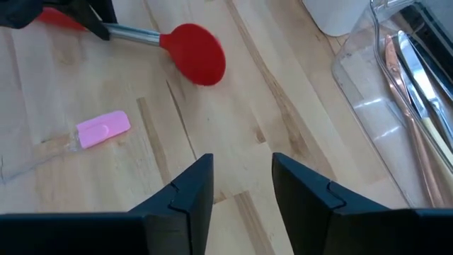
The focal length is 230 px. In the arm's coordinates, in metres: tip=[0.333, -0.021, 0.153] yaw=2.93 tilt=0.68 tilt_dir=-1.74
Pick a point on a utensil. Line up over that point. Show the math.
Utensil: at (191, 43)
Spot straight below the gripper: (238, 187)
Error right in the picture ≈ -0.055 m
Error up in the picture ≈ 0.163 m
Picture right, in the arm's axes = (cos(yaw), sin(yaw)) = (cos(2.93), sin(2.93)) = (-0.978, 0.210)
Picture up, in the arm's axes = (-sin(yaw), cos(yaw)) = (-0.210, -0.978)
Move = error right * picture right + error up * picture up = -0.055 * (-0.978, 0.210) + 0.163 * (-0.210, -0.978) = (0.020, -0.171) m
New position = tip + move = (0.333, -0.021) + (0.020, -0.171) = (0.353, -0.192) m
Distance to move = sqrt(0.020^2 + (-0.171)^2) = 0.172 m
Lined up before the move (within 0.02 m)? 0.172 >= 0.02, so no
